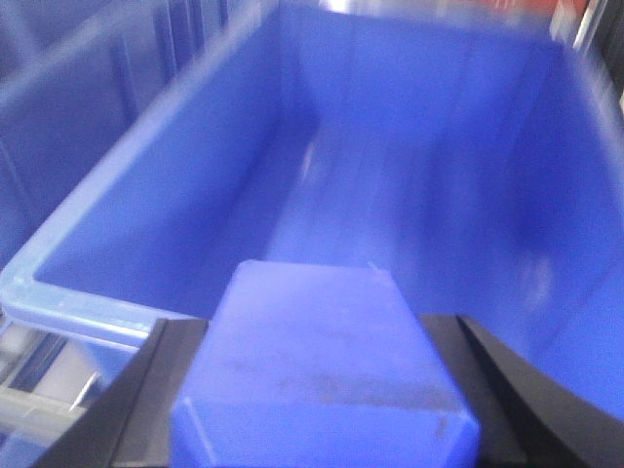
[INFO] sensor-to-point at column 88, row 220 distance: 11.6 inches.
[INFO] the point at column 585, row 351 distance from viewpoint: 13.0 inches.
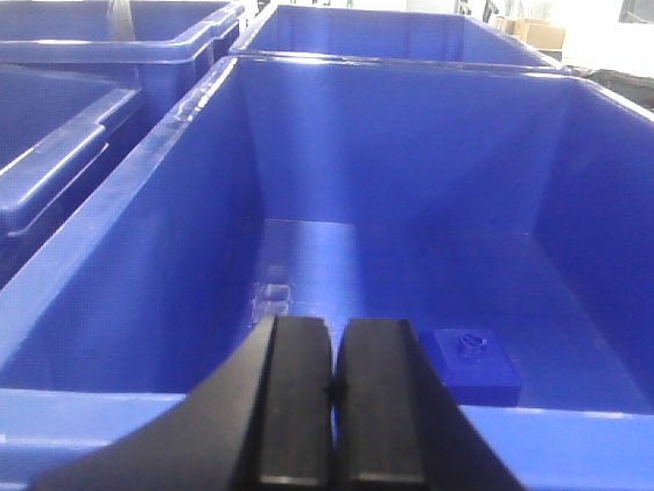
[INFO] sensor-to-point at column 290, row 338 distance: 4.5 inches.
[INFO] the point at column 440, row 394 distance from viewpoint: 3.7 inches.
